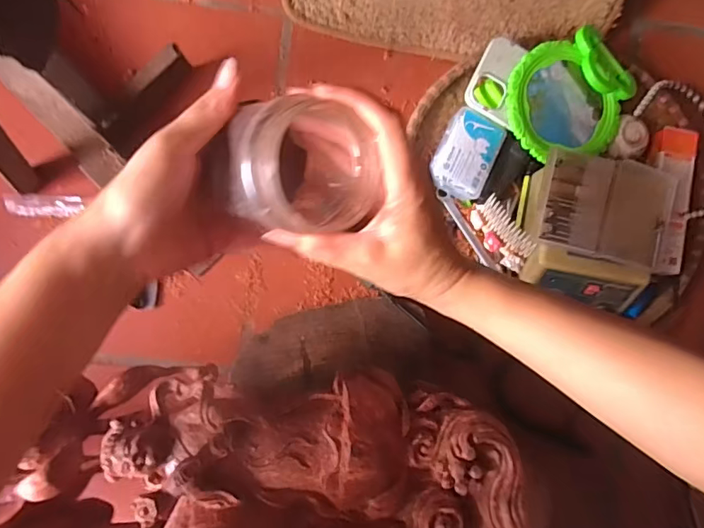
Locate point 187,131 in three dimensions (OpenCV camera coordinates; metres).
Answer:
(-0.087, -0.071, 0.272)

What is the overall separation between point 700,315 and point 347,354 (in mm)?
385

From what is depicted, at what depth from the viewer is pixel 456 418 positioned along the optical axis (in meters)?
0.334

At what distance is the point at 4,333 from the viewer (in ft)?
0.794

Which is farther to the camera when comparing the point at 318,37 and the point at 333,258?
the point at 318,37

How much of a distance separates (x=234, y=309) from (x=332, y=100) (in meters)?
0.341

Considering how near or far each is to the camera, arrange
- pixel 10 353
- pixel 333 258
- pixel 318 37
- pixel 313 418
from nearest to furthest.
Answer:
pixel 10 353
pixel 333 258
pixel 313 418
pixel 318 37

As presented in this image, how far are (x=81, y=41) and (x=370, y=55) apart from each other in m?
0.313

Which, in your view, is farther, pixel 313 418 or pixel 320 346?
pixel 320 346

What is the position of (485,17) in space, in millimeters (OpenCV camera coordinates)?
(145, -269, 534)

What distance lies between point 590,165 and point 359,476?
0.354m

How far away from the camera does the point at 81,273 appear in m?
0.261

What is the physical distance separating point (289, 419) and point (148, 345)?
0.289 metres

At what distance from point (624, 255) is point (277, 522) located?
379 mm

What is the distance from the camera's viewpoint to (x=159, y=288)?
54.7 cm

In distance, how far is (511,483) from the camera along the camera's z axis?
0.314 m

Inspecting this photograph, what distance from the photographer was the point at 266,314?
55.2 centimetres

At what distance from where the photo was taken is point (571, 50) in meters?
0.503

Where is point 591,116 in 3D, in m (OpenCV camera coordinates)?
(0.253, -0.156, 0.514)

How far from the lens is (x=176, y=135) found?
26.8cm

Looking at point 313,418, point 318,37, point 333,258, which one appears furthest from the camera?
point 318,37

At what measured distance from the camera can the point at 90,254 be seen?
0.263 metres

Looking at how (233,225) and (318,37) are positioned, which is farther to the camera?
(318,37)
